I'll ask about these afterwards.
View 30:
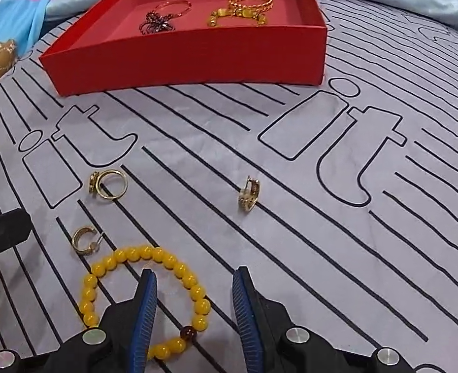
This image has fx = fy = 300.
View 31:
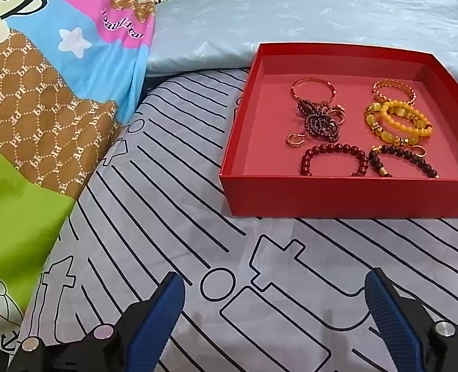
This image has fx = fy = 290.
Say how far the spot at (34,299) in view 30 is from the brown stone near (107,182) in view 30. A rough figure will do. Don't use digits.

Nine centimetres

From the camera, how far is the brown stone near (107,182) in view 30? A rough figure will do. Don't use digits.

Eighteen centimetres

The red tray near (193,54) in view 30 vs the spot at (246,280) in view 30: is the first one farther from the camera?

Yes

